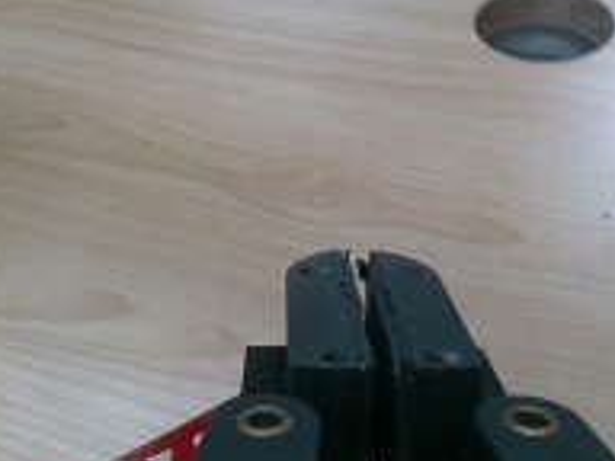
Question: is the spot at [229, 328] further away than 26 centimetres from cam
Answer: no

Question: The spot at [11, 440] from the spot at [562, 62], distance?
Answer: 21.2 centimetres

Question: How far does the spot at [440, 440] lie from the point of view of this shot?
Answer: 7.6 centimetres

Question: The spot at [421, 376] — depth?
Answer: 7.5 centimetres

